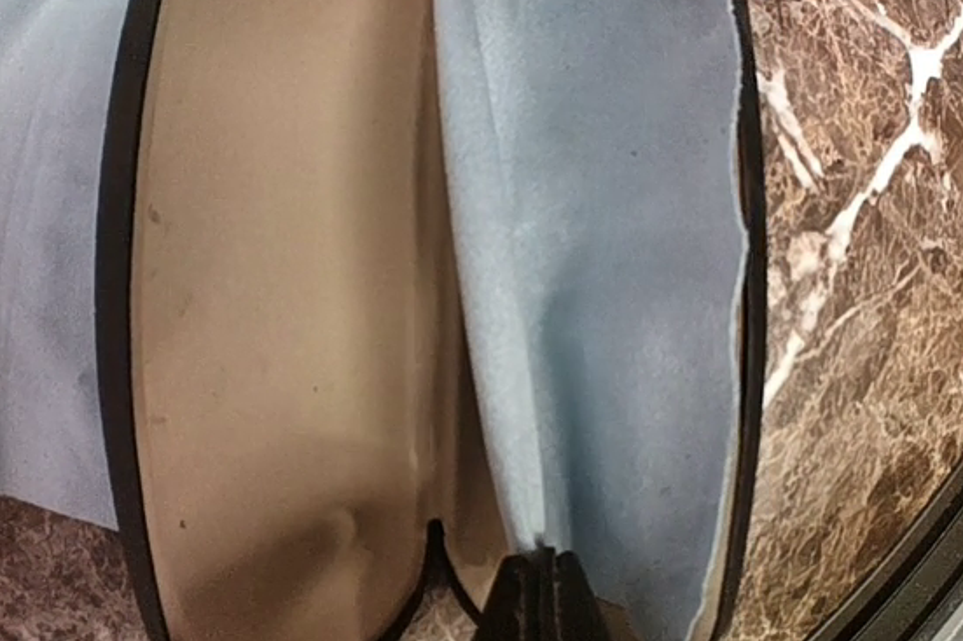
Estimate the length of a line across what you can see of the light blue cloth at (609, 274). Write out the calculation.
Actual size ≈ 4.6 cm
Edge pixels: (462, 286), (743, 265)
Size in pixels = √((743 − 462)² + (286 − 265)²) = 282 px
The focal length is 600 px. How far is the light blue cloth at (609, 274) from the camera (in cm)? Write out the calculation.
Depth = focal length × actual size ÷ size in pixels = 600 × 4.6 ÷ 282 = 9.8 cm
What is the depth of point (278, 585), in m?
0.094
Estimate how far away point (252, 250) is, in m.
0.096
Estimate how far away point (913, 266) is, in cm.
15.0
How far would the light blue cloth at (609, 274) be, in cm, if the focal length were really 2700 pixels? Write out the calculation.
Depth = focal length × actual size ÷ size in pixels = 2700 × 4.6 ÷ 282 = 44.0 cm
